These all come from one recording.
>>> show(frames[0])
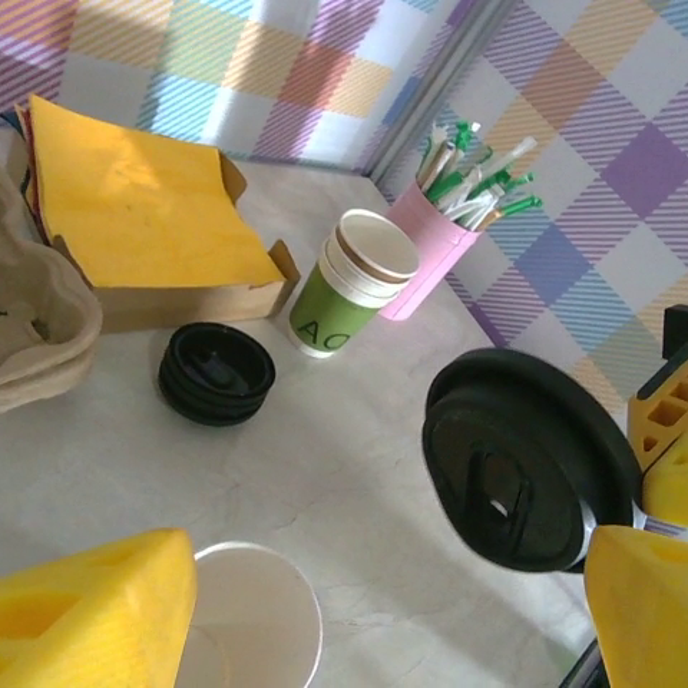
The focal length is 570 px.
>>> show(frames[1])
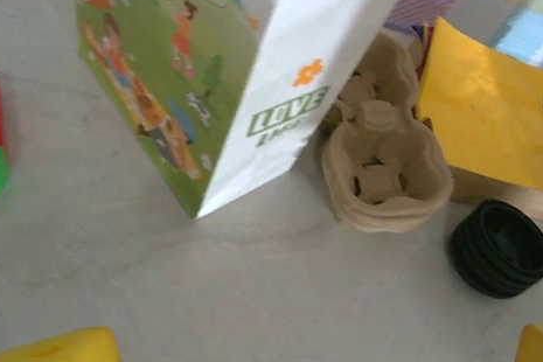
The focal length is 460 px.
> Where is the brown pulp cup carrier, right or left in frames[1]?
Right.
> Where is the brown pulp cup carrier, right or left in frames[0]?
Left.
